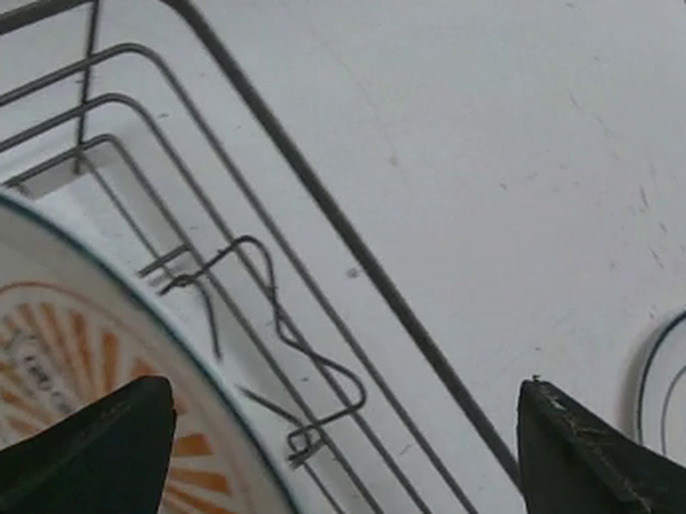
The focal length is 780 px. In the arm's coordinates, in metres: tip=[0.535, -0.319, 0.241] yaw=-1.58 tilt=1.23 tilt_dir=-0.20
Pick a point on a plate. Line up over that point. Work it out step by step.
Plate: at (8, 327)
Where the gripper would land: (123, 480)
Error right in the picture ≈ -0.056 m
Error up in the picture ≈ 0.033 m
Picture right, in the arm's axes = (cos(yaw), sin(yaw)) = (cos(-1.58), sin(-1.58)) = (-0.009, -1.000)
Picture up, in the arm's axes = (-sin(yaw), cos(yaw)) = (1.000, -0.009)
Move = error right × picture right + error up × picture up = -0.056 × (-0.009, -1.000) + 0.033 × (1.000, -0.009) = (0.034, 0.056) m
New position = tip + move = (0.535, -0.319) + (0.034, 0.056) = (0.569, -0.263) m
Length of the move = √(0.034² + 0.056²) = 0.066 m
Already lined up (within 0.02 m)? 0.066 ≥ 0.02, so no
